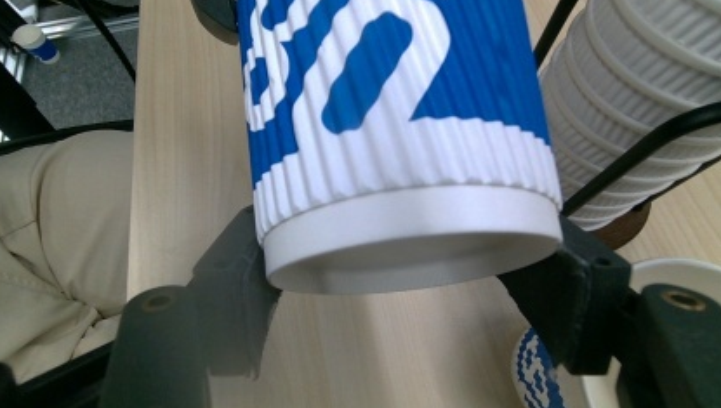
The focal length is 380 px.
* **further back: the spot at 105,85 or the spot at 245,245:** the spot at 105,85
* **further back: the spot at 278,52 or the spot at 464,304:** the spot at 464,304
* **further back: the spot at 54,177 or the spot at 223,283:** the spot at 54,177
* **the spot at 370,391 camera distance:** 19.7 cm
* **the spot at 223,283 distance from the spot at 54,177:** 36.5 cm
